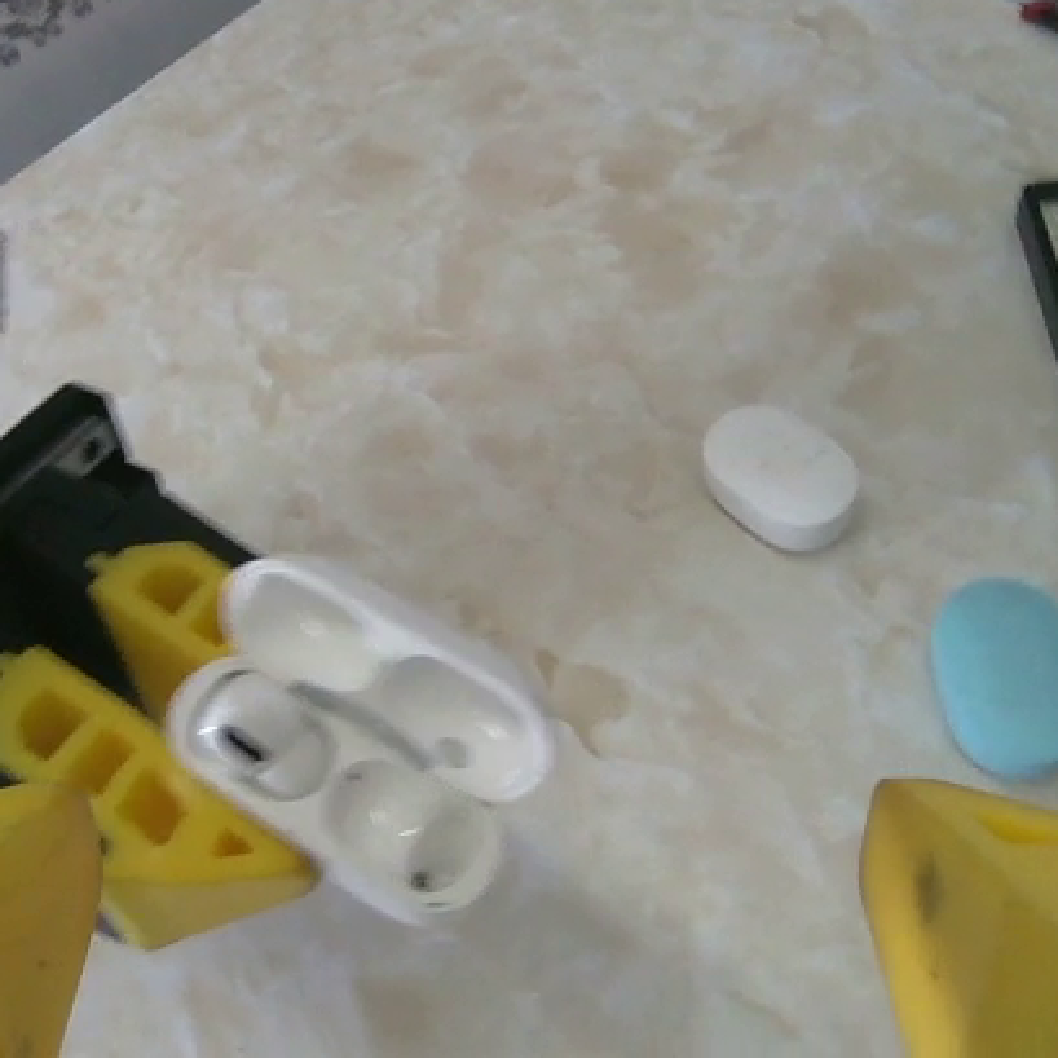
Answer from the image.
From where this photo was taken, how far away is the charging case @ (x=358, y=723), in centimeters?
The depth is 16.7 cm.
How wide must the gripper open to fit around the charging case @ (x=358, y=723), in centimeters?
It's about 5.3 cm across.
